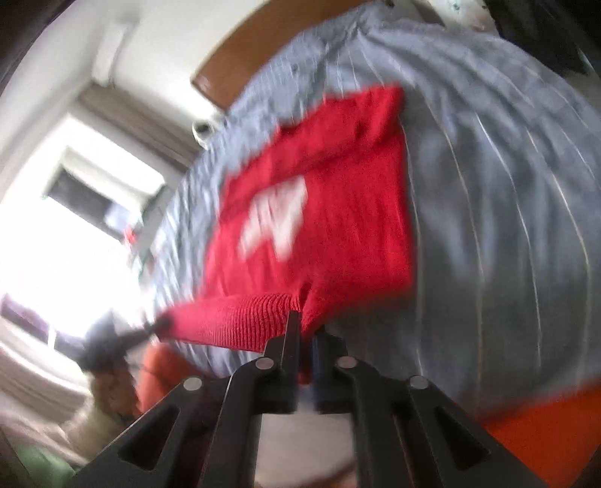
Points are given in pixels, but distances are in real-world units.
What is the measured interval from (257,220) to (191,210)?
1.744ft

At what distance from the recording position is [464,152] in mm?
163

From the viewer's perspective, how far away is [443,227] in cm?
16.6

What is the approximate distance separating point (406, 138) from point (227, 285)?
31.9cm

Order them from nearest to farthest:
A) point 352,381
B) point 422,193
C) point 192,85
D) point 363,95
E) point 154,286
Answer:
point 352,381
point 422,193
point 363,95
point 154,286
point 192,85

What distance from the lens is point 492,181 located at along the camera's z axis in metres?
0.13

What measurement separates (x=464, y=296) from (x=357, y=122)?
0.859ft

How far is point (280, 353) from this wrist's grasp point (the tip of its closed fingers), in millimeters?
41

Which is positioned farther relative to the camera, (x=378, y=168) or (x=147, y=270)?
(x=147, y=270)

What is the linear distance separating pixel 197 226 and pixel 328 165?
46.4cm

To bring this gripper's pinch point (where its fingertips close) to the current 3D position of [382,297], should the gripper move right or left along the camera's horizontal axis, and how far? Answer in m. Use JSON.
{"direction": "right", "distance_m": 0.064}

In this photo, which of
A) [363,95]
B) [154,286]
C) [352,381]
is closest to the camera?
[352,381]

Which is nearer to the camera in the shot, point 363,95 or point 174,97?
point 363,95

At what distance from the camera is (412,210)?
19.1cm

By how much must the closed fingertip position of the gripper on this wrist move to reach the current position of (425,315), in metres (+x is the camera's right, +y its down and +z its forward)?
(0.089, 0.007, 0.022)

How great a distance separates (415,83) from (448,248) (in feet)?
0.90

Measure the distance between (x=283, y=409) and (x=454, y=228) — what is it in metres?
0.18

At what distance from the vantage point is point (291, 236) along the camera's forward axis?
28.1cm

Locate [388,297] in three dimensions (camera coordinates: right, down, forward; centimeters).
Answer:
(7.0, 3.3, 17.8)

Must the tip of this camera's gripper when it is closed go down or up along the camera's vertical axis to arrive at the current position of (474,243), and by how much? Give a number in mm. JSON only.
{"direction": "up", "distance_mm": 47}

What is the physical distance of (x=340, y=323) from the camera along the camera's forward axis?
0.20 m

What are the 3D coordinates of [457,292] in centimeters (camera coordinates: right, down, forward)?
(11.2, 2.6, 13.9)

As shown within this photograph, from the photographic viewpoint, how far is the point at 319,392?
69 millimetres

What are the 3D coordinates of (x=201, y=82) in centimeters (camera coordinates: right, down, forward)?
(-91.1, -155.9, 148.0)

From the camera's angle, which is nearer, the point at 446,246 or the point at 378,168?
the point at 446,246

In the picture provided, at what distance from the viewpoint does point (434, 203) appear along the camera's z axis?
0.18m

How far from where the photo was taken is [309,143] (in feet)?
1.10
